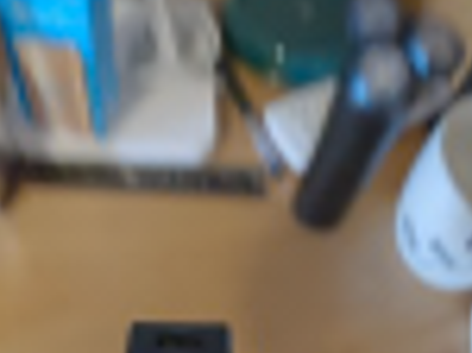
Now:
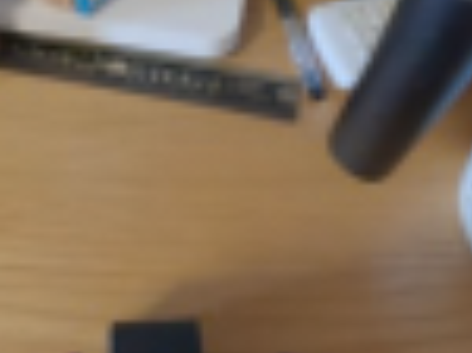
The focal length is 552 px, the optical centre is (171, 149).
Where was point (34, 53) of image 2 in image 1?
[63, 175]
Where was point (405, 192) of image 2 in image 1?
[355, 236]
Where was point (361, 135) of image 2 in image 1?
[314, 204]
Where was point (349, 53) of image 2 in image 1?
[297, 140]
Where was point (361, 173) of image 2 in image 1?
[320, 227]
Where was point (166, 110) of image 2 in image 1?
[170, 204]
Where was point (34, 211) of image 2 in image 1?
[88, 292]
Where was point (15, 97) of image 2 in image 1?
[55, 209]
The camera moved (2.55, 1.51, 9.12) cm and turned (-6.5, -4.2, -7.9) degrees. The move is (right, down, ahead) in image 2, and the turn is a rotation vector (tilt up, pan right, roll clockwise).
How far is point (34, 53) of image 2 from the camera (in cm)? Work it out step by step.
Match in image 1: (63, 175)
Lens distortion: small
With the camera's turn undone = (63, 175) rotated by (6.5, 4.2, 7.9) degrees = (106, 100)
Shift in x = 106 − 34 = 72 px
Pixels from centre = 106 − 171 = -65 px
Depth = (focal length × move right − pixels from centre × move ahead) / shift = (552 × 2.55 − (-65) × 9.12) / 72 = (1407.6 − (-592.8)) / 72 = 2000.4 / 72 = 27.8 cm
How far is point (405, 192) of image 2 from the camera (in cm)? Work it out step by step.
Match in image 1: (355, 236)
Lens distortion: too large to triangulate
Estimated depth ≈ 24.3 cm
